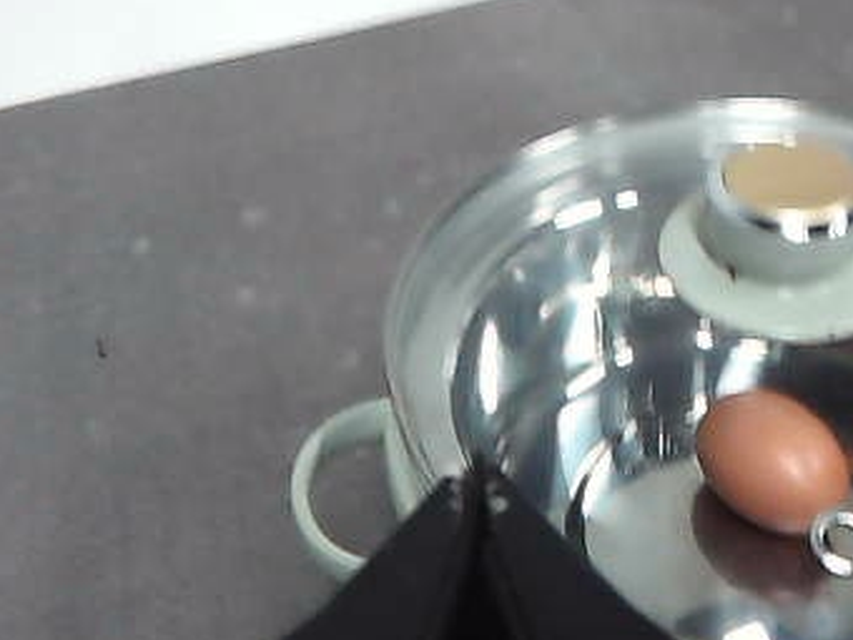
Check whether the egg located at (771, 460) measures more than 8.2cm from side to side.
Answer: No.
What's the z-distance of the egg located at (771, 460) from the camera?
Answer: 39.0cm.
